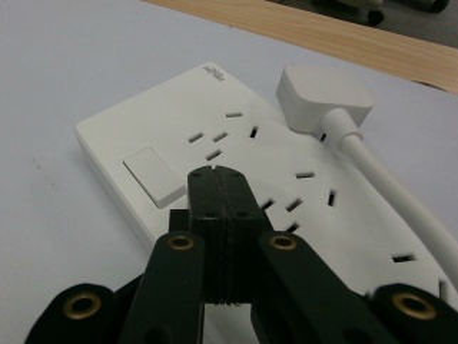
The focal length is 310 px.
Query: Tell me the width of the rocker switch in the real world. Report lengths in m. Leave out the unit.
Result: 0.014
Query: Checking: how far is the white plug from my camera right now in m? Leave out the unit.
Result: 0.133
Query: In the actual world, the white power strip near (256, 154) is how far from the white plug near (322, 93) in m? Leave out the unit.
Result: 0.038
